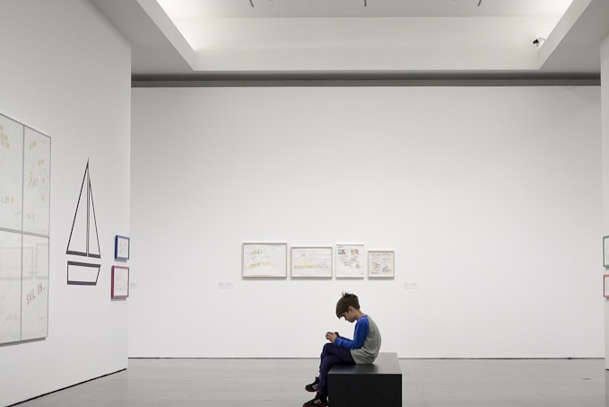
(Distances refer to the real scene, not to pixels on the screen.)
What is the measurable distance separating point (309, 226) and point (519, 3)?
603 centimetres

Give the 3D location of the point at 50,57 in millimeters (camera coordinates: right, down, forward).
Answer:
(-3376, -1931, 10260)

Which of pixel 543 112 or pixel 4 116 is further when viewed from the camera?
pixel 543 112

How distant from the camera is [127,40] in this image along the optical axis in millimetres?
13464

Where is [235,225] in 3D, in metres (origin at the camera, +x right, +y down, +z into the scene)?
(-1.42, 0.45, 15.41)

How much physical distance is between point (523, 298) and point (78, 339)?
28.4 ft

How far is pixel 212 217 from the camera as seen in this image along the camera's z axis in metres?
15.5

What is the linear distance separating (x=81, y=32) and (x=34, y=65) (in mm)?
1725

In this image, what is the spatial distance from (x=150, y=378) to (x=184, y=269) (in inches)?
168

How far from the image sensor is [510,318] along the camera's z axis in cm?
1470

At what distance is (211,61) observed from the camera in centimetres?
1535

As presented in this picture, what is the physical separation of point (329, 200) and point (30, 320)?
730 centimetres

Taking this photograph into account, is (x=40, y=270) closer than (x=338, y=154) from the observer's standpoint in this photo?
Yes

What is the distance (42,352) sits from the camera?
9.63 meters

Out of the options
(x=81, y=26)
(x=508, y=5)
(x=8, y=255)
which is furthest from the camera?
(x=508, y=5)

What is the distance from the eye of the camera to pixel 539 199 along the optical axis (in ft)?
49.3

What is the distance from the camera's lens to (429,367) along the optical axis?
12.8 meters

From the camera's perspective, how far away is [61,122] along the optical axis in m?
10.5

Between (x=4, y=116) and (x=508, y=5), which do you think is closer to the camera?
(x=4, y=116)

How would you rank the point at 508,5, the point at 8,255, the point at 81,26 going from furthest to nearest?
1. the point at 508,5
2. the point at 81,26
3. the point at 8,255

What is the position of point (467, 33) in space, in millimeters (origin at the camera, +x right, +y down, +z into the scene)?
(3331, -3452, 15052)

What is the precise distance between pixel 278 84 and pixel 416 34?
3.04 metres

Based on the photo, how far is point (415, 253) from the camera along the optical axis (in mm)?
15028
